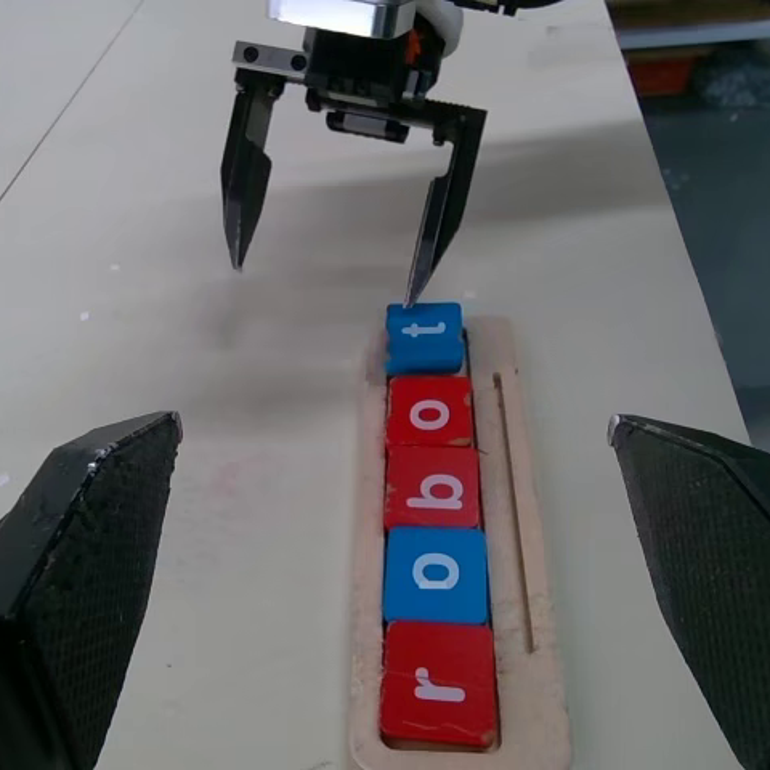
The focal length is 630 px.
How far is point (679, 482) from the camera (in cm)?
8.4
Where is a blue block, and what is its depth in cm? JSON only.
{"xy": [437, 565], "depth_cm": 19.3}
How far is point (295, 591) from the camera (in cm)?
19.4
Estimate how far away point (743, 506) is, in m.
0.070
